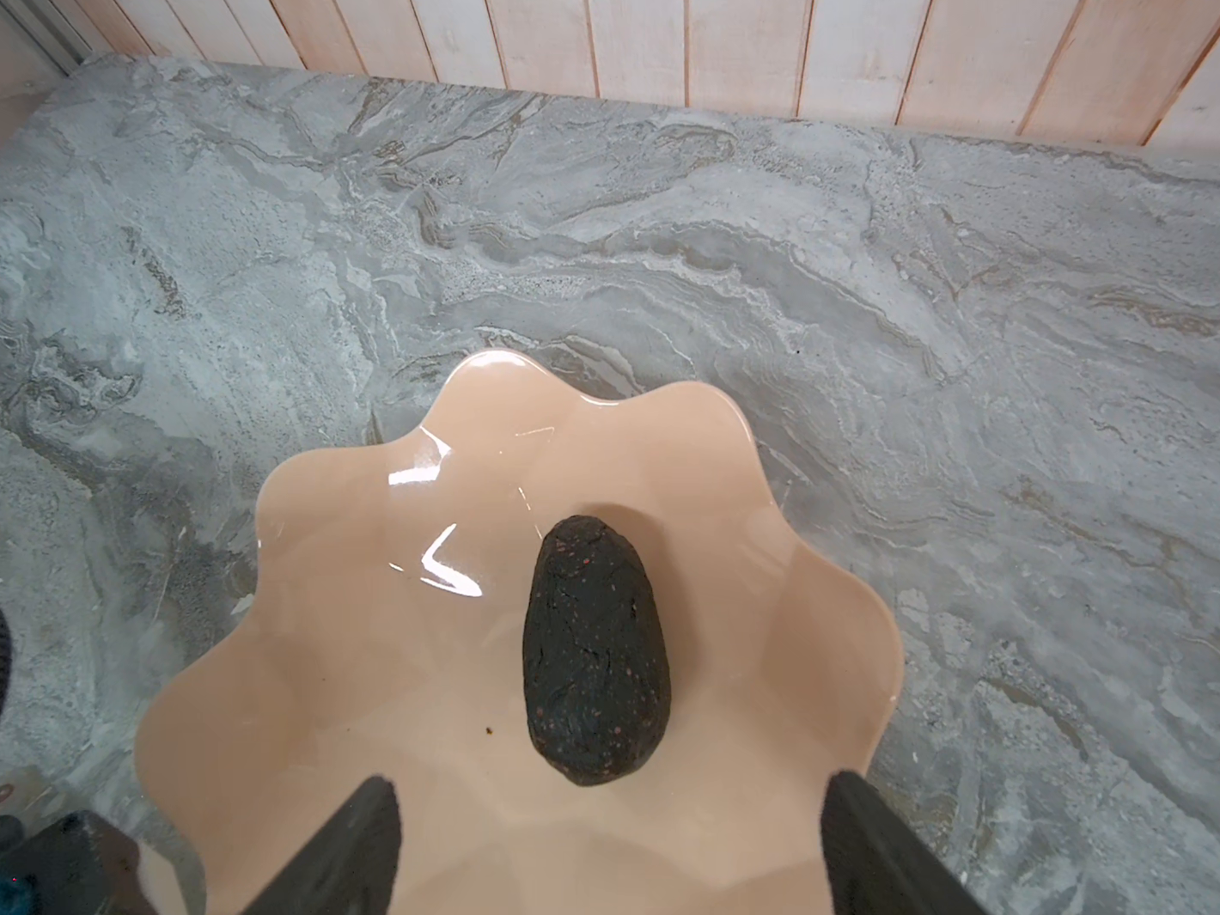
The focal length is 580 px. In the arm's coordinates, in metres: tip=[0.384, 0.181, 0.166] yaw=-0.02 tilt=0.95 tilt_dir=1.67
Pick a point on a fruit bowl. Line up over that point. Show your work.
Fruit bowl: pixel (648, 886)
Going straight down, the gripper lands at: (664, 797)
Offset right in the picture ~ -0.006 m
Offset up in the picture ~ -0.026 m
Picture right, in the arm's axes = (cos(yaw), sin(yaw)) = (cos(-0.02), sin(-0.02)) = (1.000, -0.020)
Picture up, in the arm's axes = (-sin(yaw), cos(yaw)) = (0.020, 1.000)
Move = offset right * picture right + offset up * picture up = -0.006 * (1.000, -0.020) + (-0.026) * (0.020, 1.000) = (-0.007, -0.026) m
Target = tip + move = (0.384, 0.181) + (-0.007, -0.026) = (0.377, 0.155) m
Distance to move = sqrt((-0.007)**2 + (-0.026)**2) = 0.027 m
Already lined up (within 0.02 m)? 0.027 >= 0.02, so no
